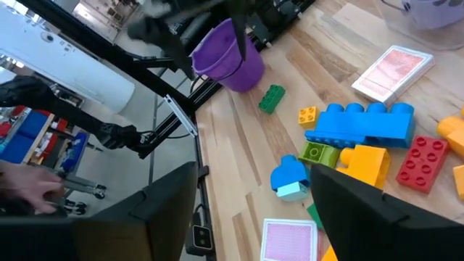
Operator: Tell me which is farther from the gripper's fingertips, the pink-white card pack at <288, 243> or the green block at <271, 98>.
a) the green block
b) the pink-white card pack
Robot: a
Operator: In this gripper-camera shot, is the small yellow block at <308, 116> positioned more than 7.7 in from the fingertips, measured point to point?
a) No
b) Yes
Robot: b
